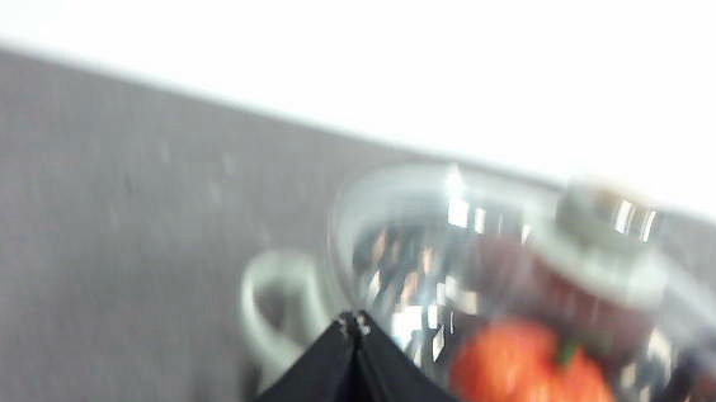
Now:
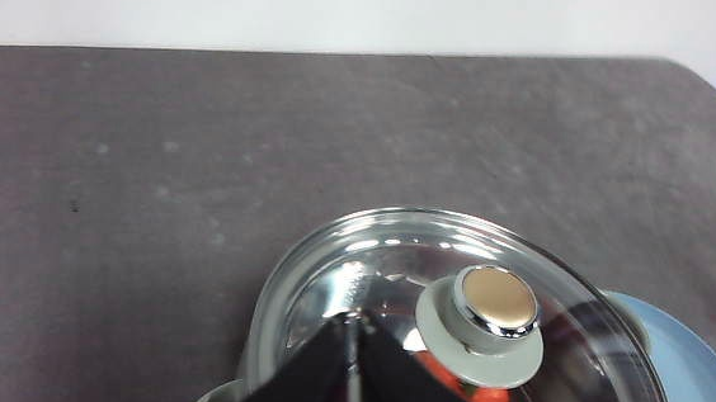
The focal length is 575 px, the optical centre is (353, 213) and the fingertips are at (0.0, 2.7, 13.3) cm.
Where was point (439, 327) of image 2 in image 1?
[553, 231]
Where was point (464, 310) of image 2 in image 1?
[585, 206]
